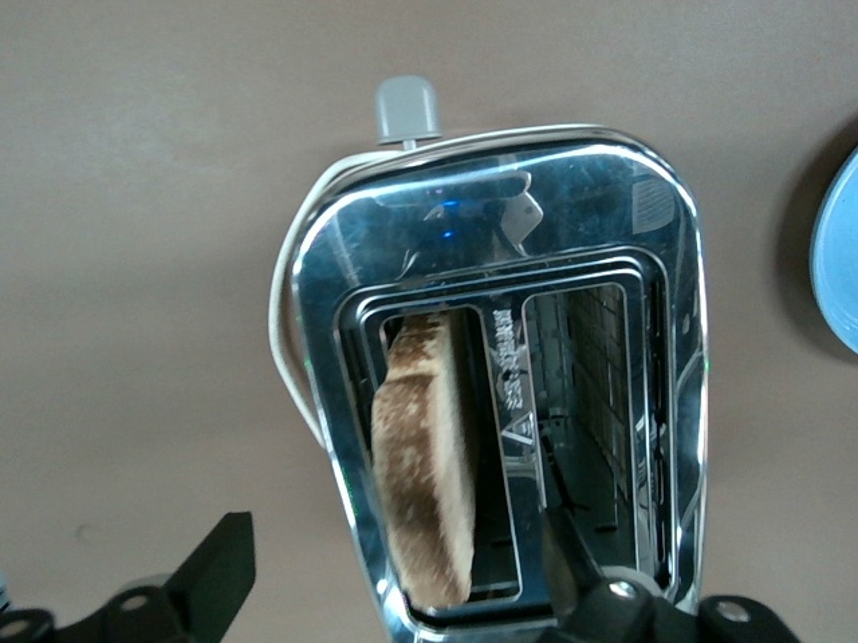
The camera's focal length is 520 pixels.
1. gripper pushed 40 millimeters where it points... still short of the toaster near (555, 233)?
no
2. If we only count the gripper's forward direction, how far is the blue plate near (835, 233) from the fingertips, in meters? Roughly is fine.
around 0.19 meters
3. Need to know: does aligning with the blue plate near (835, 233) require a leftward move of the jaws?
no
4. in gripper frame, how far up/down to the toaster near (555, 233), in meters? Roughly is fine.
up 0.09 meters
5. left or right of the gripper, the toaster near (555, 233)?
right
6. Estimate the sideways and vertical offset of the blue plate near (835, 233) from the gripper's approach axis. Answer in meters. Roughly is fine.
right 0.28 meters / up 0.11 meters
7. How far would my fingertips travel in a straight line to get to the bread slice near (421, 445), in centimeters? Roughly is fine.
around 3 centimeters
